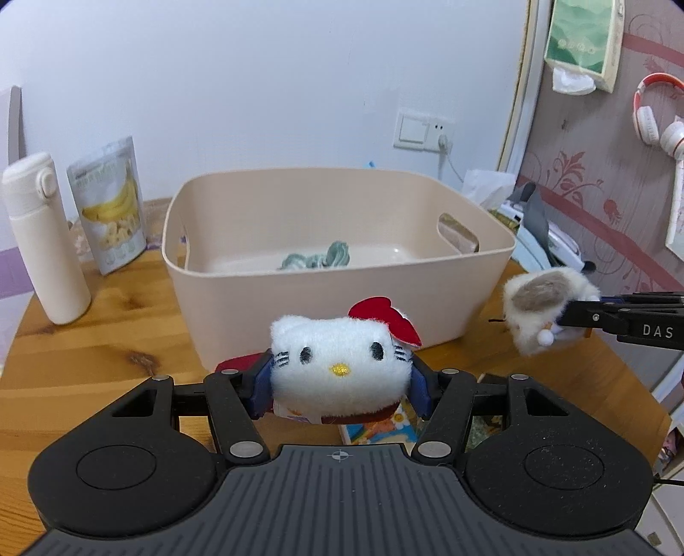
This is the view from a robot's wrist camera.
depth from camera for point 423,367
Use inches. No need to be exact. Close to 5 inches.
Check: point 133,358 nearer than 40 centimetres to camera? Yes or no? yes
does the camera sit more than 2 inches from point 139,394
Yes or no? yes
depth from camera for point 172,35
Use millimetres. I'd estimate 363 millimetres.
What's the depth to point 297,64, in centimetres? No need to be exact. It's 49 centimetres away.
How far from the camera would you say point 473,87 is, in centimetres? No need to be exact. Looks like 65 centimetres.
